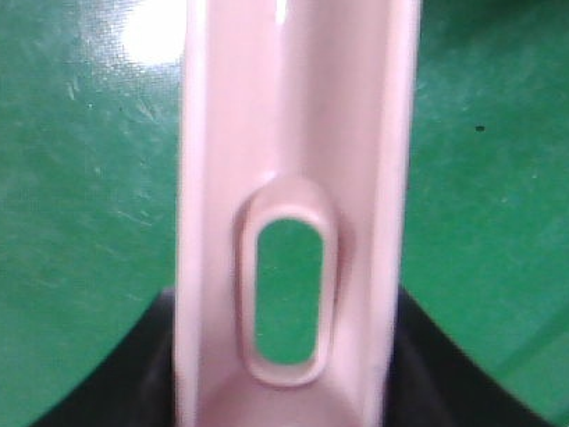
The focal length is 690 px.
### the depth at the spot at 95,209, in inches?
About 9.3 inches

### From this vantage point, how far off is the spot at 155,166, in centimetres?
About 22.2 centimetres

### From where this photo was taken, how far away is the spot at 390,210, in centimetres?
About 10.2 centimetres

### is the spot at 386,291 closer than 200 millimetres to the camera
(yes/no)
Yes

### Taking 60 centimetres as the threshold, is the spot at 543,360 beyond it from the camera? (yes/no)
No

